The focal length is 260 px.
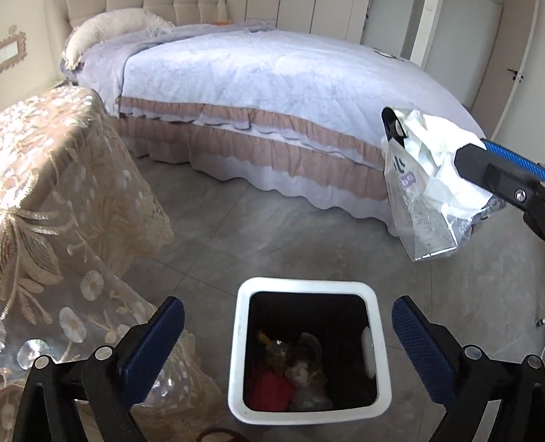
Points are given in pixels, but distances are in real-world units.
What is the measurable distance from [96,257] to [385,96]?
68.9cm

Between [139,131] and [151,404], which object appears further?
[139,131]

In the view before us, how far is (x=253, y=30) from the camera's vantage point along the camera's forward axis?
1.58 m

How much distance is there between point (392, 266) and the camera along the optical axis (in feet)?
2.49

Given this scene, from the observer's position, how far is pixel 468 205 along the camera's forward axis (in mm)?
96

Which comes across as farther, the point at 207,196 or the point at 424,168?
the point at 207,196

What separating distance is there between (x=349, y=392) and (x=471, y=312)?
0.63 meters

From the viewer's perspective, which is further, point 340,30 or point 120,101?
point 340,30

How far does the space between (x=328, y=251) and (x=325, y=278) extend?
10.2cm

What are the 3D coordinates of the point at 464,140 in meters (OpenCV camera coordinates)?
(0.103, -0.046, 0.106)

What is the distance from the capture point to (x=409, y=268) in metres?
0.76

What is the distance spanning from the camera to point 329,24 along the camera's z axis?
2.34 metres

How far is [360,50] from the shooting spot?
4.140ft

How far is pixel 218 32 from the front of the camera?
123.0 centimetres

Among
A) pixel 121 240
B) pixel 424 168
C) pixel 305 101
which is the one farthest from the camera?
pixel 305 101

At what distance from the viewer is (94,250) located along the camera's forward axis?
0.23 metres

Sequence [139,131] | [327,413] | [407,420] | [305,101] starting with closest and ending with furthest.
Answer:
1. [327,413]
2. [407,420]
3. [305,101]
4. [139,131]

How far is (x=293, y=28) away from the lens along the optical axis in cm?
251.7

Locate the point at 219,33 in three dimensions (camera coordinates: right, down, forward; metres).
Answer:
(-0.316, -1.074, 1.160)

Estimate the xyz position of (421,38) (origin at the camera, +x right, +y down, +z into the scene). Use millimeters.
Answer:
(1676, -2158, 2033)

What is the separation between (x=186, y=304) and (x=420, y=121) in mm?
657

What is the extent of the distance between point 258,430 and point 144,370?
0.53 metres

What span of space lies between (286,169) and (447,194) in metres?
0.76
